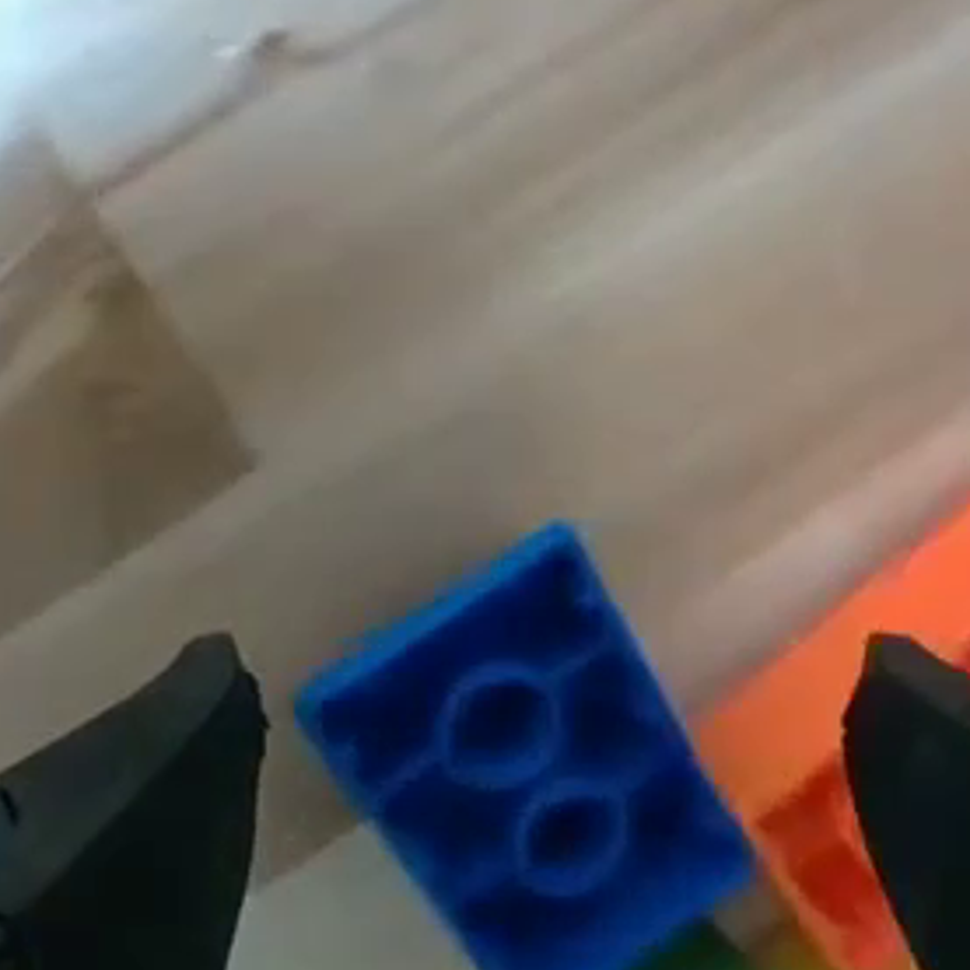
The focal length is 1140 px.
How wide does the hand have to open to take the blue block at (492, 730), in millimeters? ~31 millimeters
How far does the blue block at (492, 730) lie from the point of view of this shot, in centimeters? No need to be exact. ~11 centimeters
